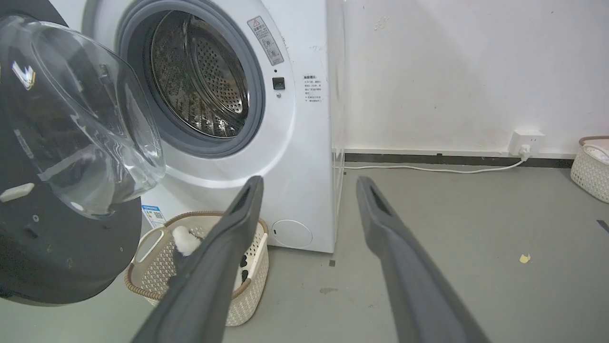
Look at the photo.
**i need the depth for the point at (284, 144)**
0.496 metres.

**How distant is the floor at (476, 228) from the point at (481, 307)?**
0.261 metres.

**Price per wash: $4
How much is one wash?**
$4

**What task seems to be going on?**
A gripper seems to be loading or unloading laundry at a washing machine.

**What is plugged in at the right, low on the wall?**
A white power cord

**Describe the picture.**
A gripper's two dark fingers point toward an open white front-loading washing machine with a basket of items below its door, on a grey floor by a white wall.

